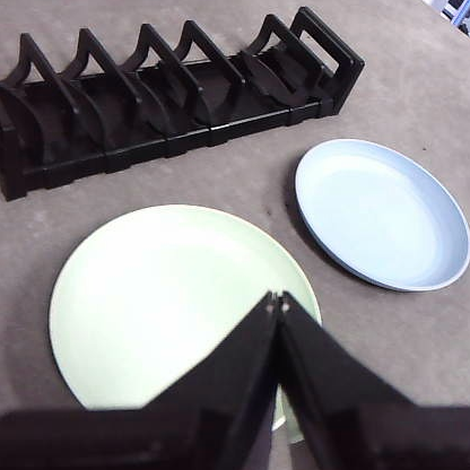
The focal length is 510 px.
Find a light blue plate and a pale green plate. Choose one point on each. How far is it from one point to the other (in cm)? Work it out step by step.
Light blue plate: at (380, 215), depth ~ 55.7 cm
Pale green plate: at (159, 284), depth ~ 40.8 cm
Difference in the image plane ~ 21.2 cm
Depth difference = 55.7 - 40.8 = 14.9 cm
Straight-line distance = sqrt(difference in the image plane**2 + depth difference**2) = sqrt(21.2**2 + 14.9**2) = 25.9 cm
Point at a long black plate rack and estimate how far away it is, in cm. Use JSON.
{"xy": [57, 130], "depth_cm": 44.7}
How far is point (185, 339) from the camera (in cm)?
38.7
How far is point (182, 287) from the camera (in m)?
0.412
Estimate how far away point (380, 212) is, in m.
0.560
